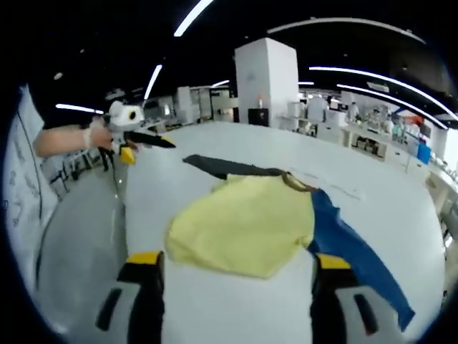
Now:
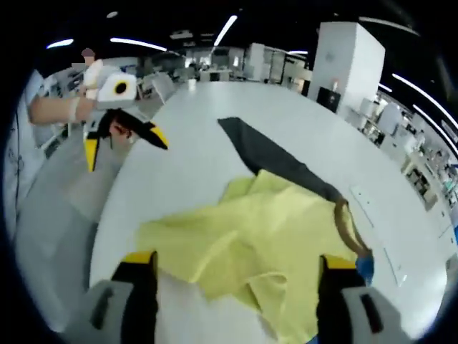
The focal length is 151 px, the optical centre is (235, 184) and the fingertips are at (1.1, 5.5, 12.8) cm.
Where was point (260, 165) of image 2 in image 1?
[225, 172]
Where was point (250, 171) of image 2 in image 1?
[221, 179]
